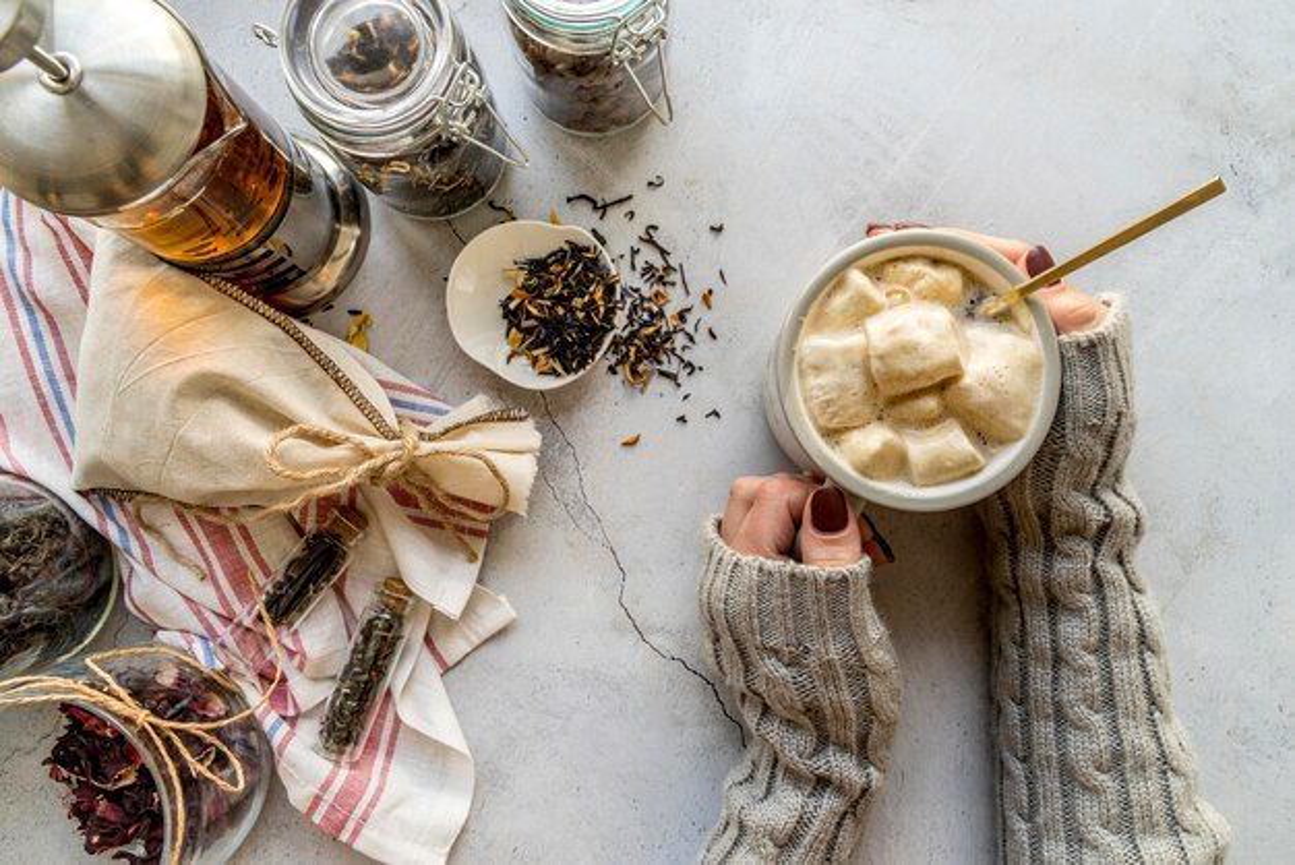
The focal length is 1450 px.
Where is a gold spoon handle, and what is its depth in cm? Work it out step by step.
Position in the image: (1107, 245)
Endpoints: (981, 313), (1223, 185)
Size in pixels = √((1223 − 981)² + (313 − 185)²) = 274 px
Physical size ≈ 8.9 cm
Depth = focal length × physical size / size in pixels = 1450 × 8.9 / 274 = 47.1 cm
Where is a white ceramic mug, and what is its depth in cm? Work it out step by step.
Position in the image: (818, 445)
Endpoints: (797, 464), (1022, 280)
Size in pixels = √((1022 − 797)² + (464 − 280)²) = 291 px
Physical size ≈ 10.3 cm
Depth = focal length × physical size / size in pixels = 1450 × 10.3 / 291 = 51.3 cm
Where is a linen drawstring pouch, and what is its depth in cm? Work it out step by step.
Position in the image: (276, 425)
Endpoints: (81, 342), (520, 512)
Size in pixels = √((520 − 81)² + (512 − 342)²) = 471 px
Physical size ≈ 18.0 cm
Depth = focal length × physical size / size in pixels = 1450 × 18.0 / 471 = 55.4 cm
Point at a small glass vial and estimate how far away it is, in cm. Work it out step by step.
Position in the image: (365, 673)
Endpoints: (334, 758), (400, 580)
Size in pixels = √((400 − 334)² + (758 − 580)²) = 190 px
Physical size ≈ 7.8 cm
Depth = focal length × physical size / size in pixels = 1450 × 7.8 / 190 = 59.5 cm
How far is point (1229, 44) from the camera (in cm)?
61.9
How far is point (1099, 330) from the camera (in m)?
0.552
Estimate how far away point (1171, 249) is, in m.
0.617
